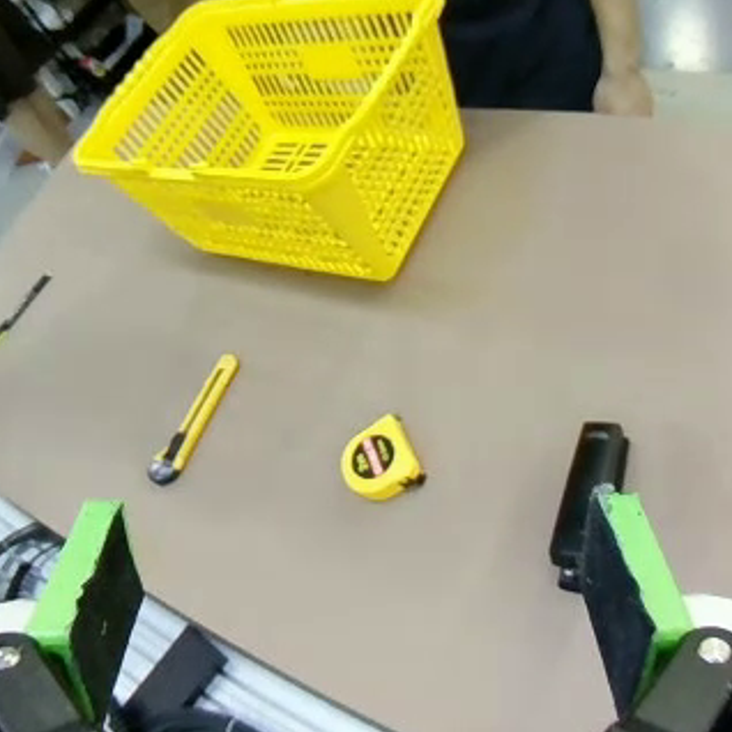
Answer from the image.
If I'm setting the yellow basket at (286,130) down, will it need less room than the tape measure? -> No
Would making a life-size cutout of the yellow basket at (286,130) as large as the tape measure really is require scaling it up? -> No
